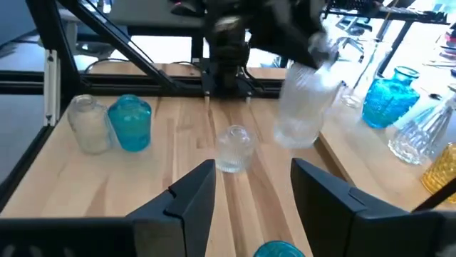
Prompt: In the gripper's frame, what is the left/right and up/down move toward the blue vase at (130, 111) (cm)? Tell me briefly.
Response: It's 18.2 cm to the left and 5.1 cm down.

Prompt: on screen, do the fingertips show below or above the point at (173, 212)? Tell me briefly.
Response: In the photo, the fingertips are above the point at (173, 212).

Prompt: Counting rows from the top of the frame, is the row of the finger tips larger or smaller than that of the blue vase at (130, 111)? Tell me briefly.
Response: The row number is larger for the finger tips.

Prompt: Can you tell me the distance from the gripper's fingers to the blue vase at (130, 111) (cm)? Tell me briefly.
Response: Something like 33.2 cm.

